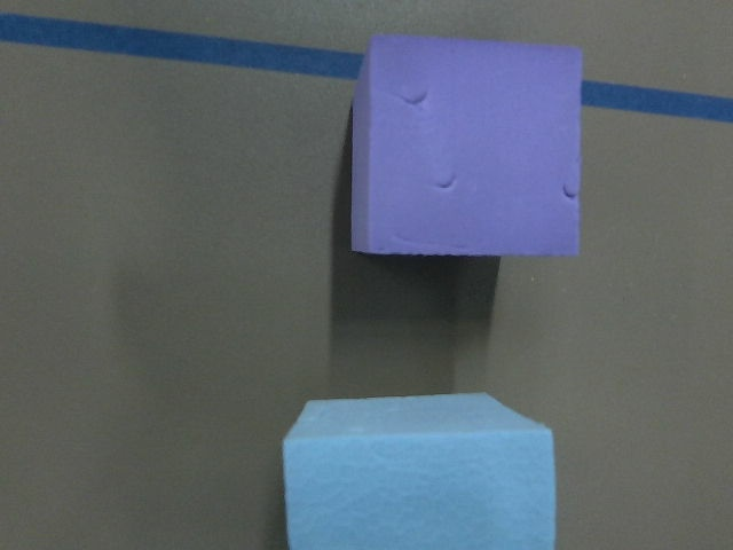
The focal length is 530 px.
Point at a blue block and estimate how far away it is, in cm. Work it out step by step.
Position in the image: (441, 472)
Opposite edges: (285, 472), (553, 472)
Size in pixels = 553 - 285 = 268 px
Physical size: about 6.4 cm
Distance = focal length * physical size / size in pixels = 530 * 6.4 / 268 = 12.7 cm
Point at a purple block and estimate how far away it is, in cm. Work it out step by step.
Position in the image: (466, 125)
Opposite edges: (465, 255), (468, 40)
Size in pixels = sqrt((468 - 465)^2 + (255 - 40)^2) = 215 px
Physical size: about 5.9 cm
Distance = focal length * physical size / size in pixels = 530 * 5.9 / 215 = 14.5 cm
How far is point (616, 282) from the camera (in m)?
0.218
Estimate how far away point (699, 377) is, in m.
0.224
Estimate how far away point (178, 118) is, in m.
0.195
